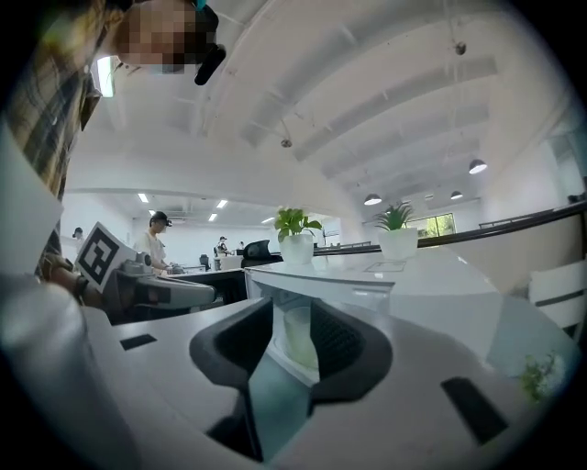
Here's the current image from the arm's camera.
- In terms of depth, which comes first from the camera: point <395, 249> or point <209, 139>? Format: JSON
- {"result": "point <395, 249>"}
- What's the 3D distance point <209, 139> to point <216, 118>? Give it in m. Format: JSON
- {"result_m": 0.50}
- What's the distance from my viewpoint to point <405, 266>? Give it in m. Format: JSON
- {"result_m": 0.14}
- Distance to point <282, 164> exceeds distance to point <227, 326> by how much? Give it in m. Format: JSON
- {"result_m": 3.39}
